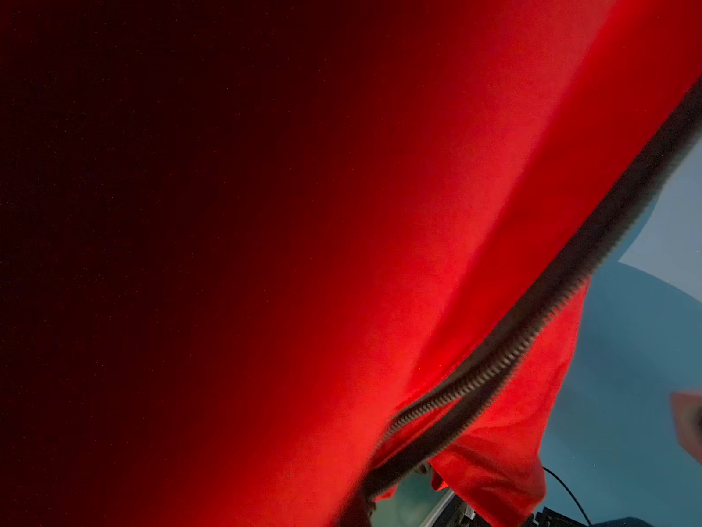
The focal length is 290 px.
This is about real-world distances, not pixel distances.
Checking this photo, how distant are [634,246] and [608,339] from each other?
0.14 metres

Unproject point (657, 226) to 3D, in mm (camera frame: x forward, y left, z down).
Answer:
(488, -451, -49)

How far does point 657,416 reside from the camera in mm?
480

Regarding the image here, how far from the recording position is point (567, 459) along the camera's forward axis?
0.55 metres

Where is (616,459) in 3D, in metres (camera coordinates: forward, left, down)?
(0.508, -0.441, 0.306)

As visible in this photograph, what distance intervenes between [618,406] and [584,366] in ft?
0.23

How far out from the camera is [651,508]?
0.48m

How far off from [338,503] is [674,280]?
2.052 feet

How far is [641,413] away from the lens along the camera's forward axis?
0.49m

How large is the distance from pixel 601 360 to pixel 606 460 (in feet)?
0.53

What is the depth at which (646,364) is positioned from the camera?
1.607 feet

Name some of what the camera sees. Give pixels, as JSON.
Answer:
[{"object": "zipper", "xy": [548, 319]}]

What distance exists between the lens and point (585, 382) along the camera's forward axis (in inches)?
21.10

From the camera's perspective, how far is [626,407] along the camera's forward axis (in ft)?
1.65

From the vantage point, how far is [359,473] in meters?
0.13
